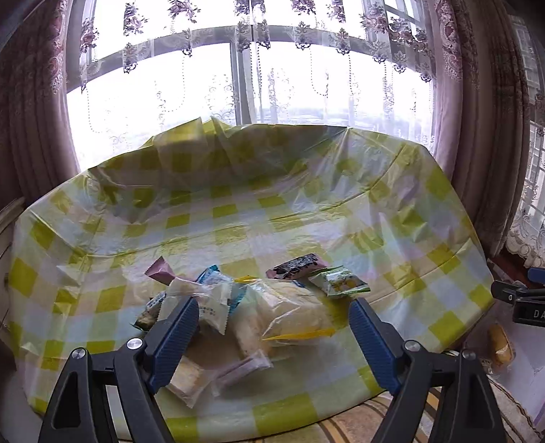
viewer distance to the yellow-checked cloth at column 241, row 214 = 48.2 cm.
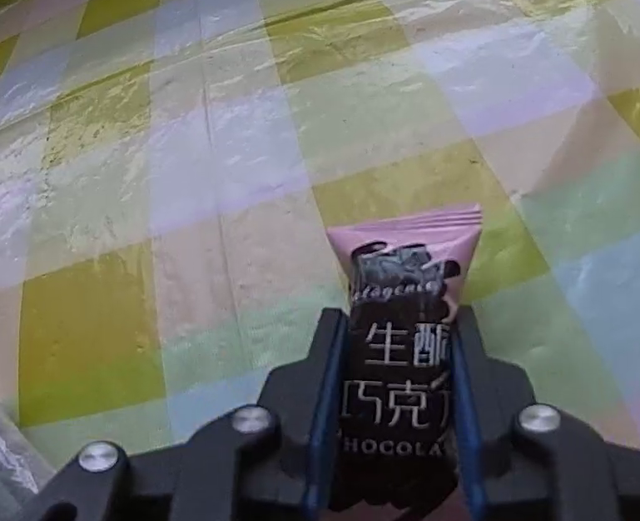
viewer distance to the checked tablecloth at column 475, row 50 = 18.5 cm.
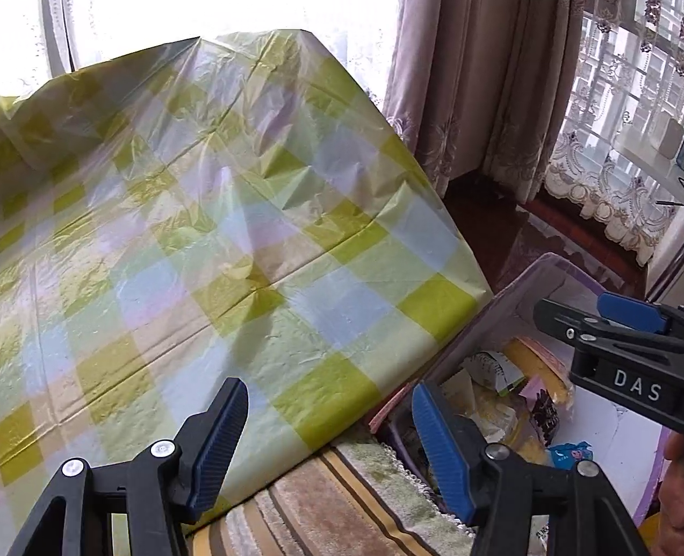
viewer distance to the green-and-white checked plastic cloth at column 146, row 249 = 27.0 cm.
